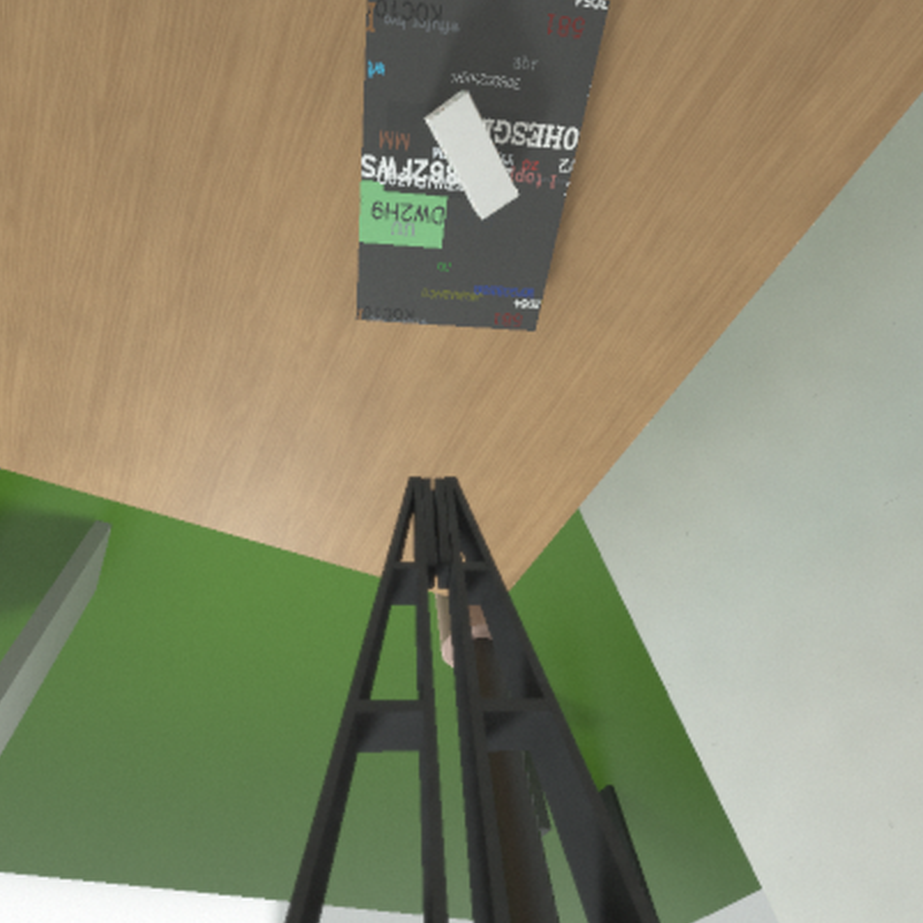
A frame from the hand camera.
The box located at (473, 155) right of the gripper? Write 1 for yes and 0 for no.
1

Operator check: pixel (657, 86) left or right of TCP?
right

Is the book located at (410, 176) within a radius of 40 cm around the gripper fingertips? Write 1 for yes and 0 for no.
1

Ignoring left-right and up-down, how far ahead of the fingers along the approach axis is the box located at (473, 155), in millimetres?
247 mm

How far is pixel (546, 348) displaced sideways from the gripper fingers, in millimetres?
right: 116 mm

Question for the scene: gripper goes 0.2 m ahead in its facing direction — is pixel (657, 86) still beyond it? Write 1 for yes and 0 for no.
1

